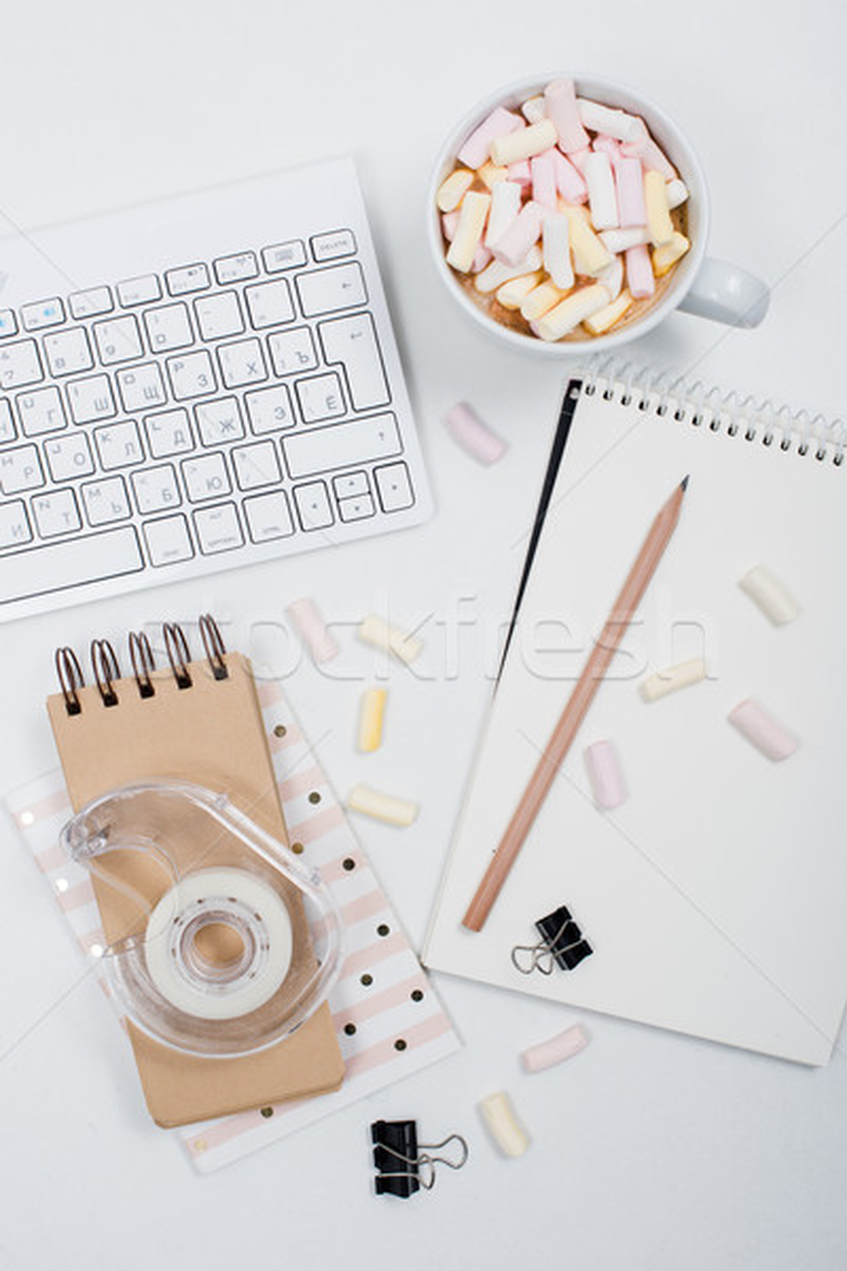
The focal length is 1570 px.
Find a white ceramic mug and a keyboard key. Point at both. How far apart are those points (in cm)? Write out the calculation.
White ceramic mug: pixel (687, 278), depth ≈ 53.5 cm
Keyboard key: pixel (341, 445), depth ≈ 58.3 cm
Offset across the image ≈ 13.0 cm
Depth offset = 58.3 - 53.5 = 4.8 cm
Distance = sqrt(offset across the image^2 + depth offset^2) = sqrt(13.0^2 + 4.8^2) = 13.9 cm
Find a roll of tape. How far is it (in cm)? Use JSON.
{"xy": [217, 975], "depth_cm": 57.6}
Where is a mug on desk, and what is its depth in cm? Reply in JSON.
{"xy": [568, 212], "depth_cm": 53.3}
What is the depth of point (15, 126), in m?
0.595
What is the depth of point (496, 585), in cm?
60.5
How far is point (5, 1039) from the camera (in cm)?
60.8
